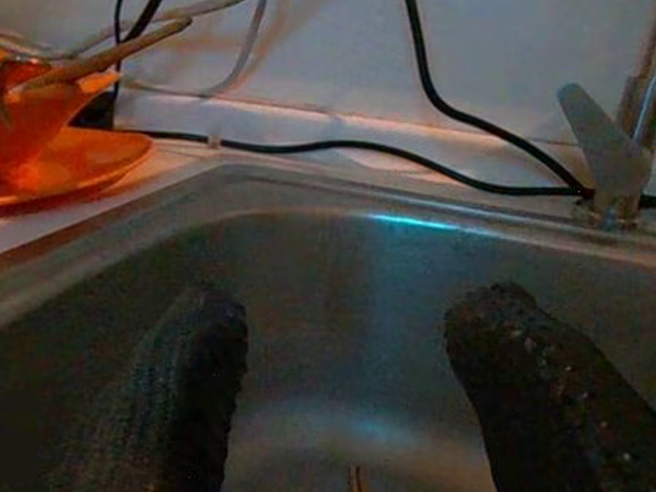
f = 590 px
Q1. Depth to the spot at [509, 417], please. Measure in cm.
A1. 8.2 cm.

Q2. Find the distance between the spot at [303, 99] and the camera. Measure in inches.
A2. 18.2 in.

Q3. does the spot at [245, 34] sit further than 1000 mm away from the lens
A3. Nope.

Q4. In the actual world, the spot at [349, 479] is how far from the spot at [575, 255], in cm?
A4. 20.0 cm.

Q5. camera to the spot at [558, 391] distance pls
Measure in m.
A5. 0.071 m.

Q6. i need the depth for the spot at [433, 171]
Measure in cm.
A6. 42.8 cm.

